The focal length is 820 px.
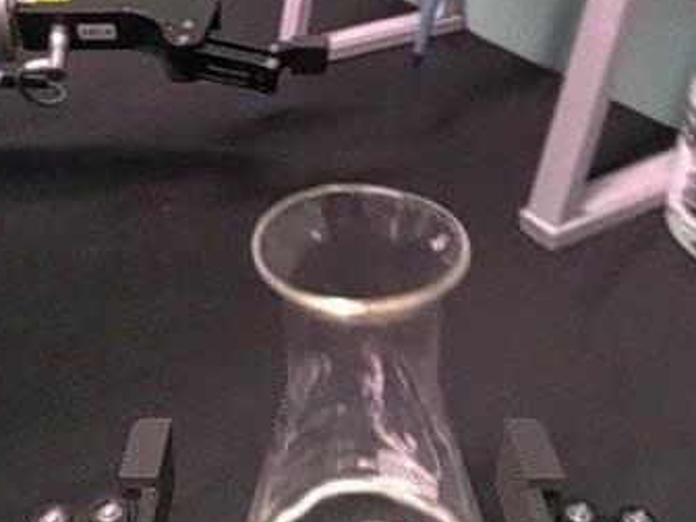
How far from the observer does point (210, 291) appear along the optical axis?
394 millimetres

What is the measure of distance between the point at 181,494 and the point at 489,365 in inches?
5.38

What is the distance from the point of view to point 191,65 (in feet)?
1.229

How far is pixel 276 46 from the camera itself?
0.373m

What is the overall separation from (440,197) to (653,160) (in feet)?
0.398

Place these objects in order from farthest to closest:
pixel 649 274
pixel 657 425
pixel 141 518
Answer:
pixel 649 274
pixel 657 425
pixel 141 518

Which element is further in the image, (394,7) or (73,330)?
(394,7)

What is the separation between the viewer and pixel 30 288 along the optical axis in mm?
398

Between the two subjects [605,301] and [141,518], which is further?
[605,301]

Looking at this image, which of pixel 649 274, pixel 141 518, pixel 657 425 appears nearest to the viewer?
pixel 141 518

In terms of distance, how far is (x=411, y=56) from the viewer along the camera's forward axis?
2.084 ft

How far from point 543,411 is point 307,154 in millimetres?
236

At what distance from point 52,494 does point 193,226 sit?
176 millimetres

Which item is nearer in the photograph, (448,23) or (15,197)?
(15,197)

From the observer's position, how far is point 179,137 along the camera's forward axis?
1.727 feet

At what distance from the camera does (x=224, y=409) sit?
1.093ft

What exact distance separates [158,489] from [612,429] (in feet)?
0.724

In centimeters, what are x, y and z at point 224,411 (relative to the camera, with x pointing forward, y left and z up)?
(33.2, 5.0, -6.0)

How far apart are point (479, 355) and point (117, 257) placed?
0.624 ft

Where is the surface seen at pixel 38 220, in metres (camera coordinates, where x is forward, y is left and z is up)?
(0.449, 0.174, 0.023)

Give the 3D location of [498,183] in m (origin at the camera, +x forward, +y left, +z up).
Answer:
(0.472, -0.086, 0.045)

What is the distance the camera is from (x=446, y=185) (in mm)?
470

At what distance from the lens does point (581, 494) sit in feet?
0.984
